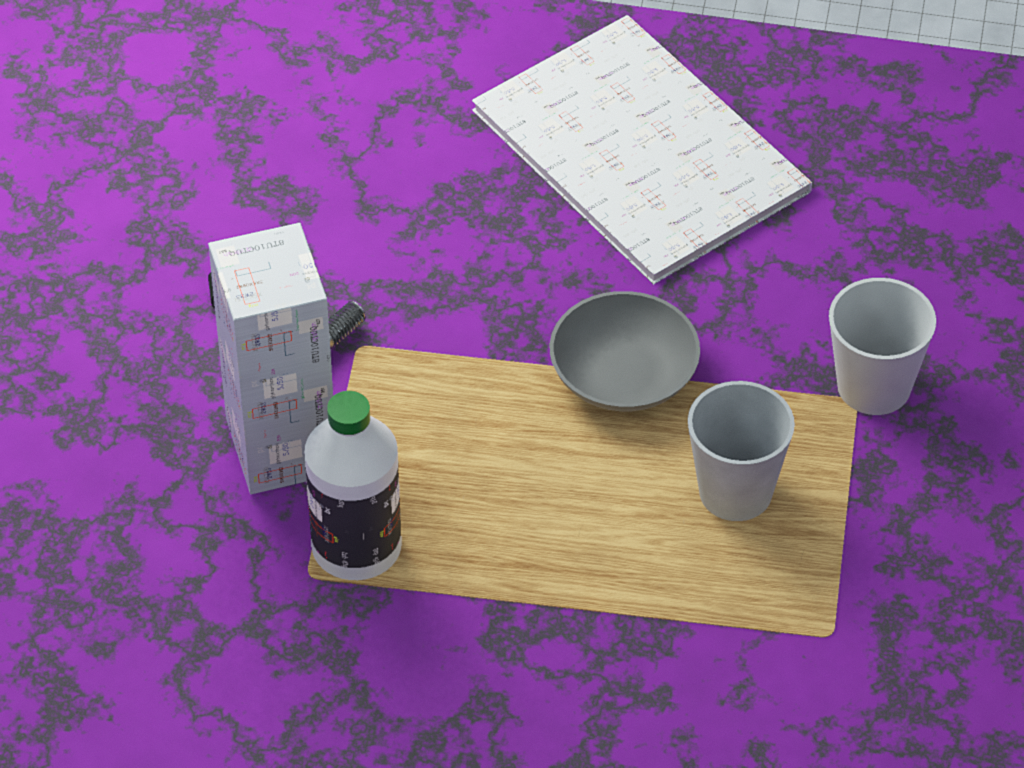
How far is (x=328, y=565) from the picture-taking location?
102.21 inches

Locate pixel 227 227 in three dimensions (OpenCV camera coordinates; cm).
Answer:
(-22.6, -12.4, 282.1)

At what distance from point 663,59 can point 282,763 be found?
73.8 cm

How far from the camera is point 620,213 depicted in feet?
9.230

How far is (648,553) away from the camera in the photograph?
8.579 ft

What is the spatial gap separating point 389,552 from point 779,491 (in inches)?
11.73

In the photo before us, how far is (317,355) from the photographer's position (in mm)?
2549

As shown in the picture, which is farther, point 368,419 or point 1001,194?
point 1001,194

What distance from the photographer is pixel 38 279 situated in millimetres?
2786

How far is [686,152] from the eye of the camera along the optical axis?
2.855 meters

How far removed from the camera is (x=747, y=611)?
8.469ft

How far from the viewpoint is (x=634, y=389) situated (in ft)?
8.885

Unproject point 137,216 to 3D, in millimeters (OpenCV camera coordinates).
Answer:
(-298, -133, 2828)

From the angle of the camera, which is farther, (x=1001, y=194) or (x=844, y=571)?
(x=1001, y=194)

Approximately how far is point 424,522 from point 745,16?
1.431 metres

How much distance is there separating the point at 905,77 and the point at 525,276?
381 millimetres

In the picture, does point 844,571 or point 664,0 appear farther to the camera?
point 664,0
